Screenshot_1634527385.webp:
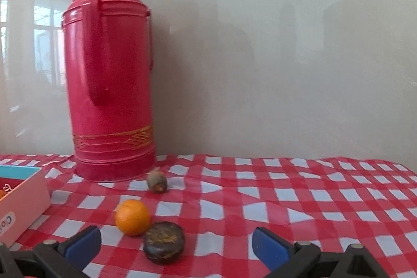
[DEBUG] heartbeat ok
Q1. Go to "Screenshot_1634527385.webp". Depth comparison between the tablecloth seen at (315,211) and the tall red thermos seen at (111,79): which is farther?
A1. Farther: the tall red thermos

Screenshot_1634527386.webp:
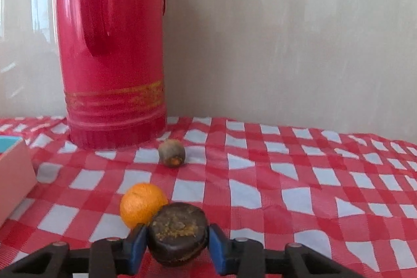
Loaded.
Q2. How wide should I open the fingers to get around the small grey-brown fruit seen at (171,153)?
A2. Probably around 29mm.

